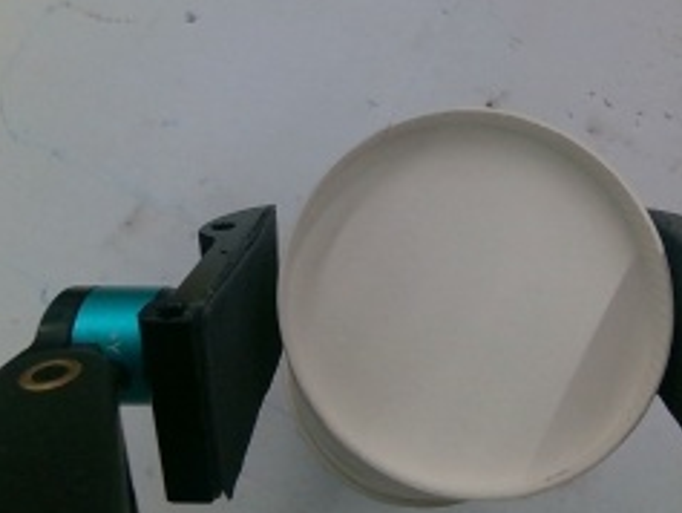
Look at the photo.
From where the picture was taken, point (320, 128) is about 0.297 metres away.
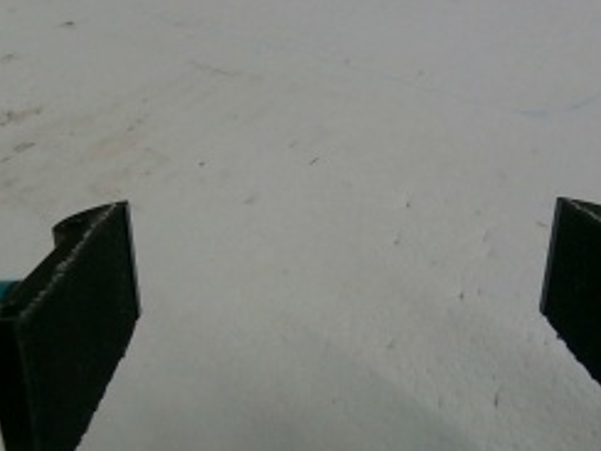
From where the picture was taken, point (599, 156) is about 0.205 metres away.
